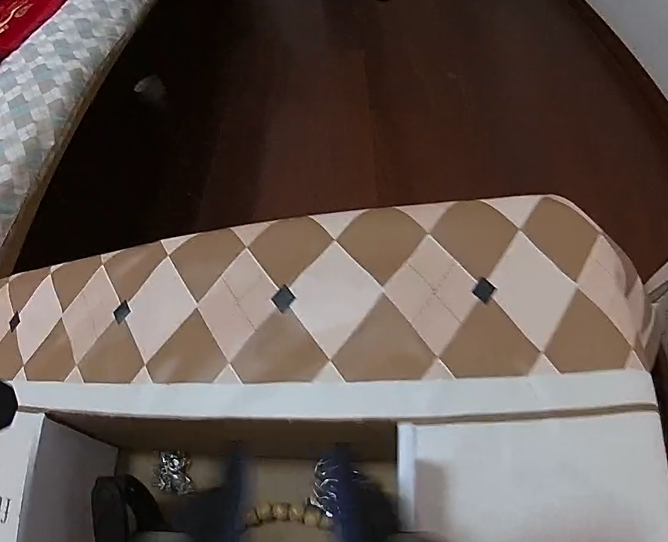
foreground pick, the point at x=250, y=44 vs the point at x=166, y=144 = point at x=166, y=144
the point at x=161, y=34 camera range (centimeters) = 157.0
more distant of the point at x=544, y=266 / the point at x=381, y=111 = point at x=381, y=111
